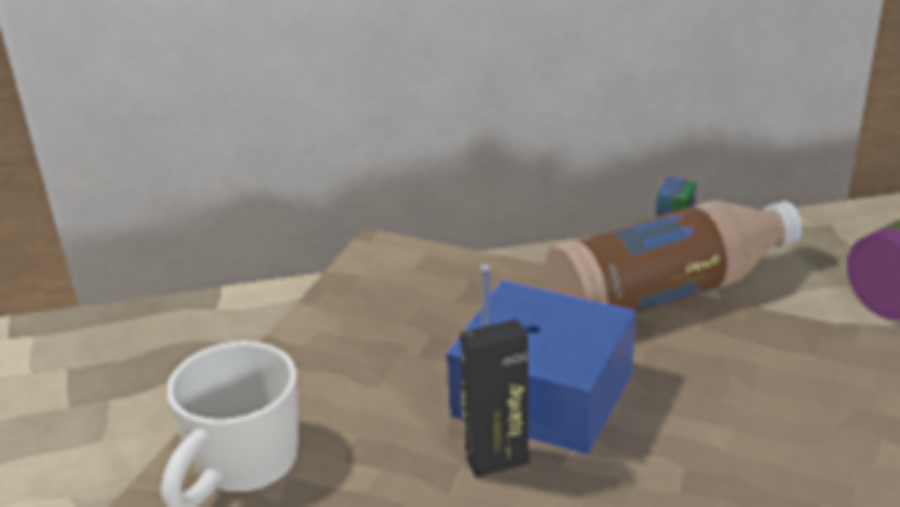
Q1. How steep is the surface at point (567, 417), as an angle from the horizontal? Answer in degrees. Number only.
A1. 90

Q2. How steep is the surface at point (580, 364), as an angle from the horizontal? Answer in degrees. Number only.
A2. 0

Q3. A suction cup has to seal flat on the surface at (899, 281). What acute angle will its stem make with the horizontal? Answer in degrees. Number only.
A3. 0

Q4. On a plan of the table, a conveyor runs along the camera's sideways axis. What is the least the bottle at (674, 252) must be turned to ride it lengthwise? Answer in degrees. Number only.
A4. 24

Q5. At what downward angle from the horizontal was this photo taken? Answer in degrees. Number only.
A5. 33

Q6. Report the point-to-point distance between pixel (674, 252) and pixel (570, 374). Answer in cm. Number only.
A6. 15

